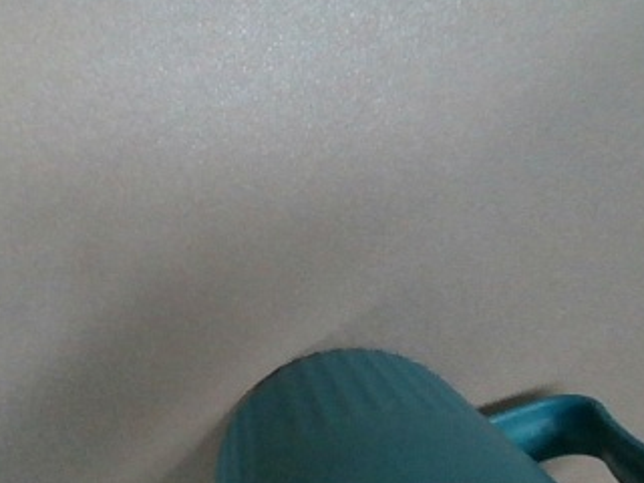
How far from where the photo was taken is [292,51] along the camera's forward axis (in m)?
0.19

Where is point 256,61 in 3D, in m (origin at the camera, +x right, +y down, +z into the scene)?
(-0.016, -0.043, 0.193)

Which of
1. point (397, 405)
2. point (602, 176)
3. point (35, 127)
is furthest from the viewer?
point (602, 176)

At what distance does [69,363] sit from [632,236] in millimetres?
152

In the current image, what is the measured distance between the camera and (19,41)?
184 mm

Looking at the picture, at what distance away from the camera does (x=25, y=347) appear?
19.3 cm

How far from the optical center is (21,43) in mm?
184

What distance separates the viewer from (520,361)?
0.21 metres

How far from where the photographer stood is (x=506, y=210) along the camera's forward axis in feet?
0.68

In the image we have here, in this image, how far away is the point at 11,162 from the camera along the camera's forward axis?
0.19 meters

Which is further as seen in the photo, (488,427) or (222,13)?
(222,13)

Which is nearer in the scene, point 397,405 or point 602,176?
point 397,405

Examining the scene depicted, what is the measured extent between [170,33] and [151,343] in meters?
0.08

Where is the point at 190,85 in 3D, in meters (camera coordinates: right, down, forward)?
(-0.032, -0.037, 0.191)

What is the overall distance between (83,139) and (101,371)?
0.06 meters

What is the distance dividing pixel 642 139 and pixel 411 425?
0.11 meters

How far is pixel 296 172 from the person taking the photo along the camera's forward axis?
19.8 cm

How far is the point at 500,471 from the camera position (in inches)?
5.52

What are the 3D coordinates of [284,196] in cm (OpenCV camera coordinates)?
(-1.0, -1.1, 19.8)

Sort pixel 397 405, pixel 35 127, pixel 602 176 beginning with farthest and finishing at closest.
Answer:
pixel 602 176 > pixel 35 127 > pixel 397 405

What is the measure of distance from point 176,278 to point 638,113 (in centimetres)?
12.7

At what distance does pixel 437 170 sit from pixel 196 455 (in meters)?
0.10
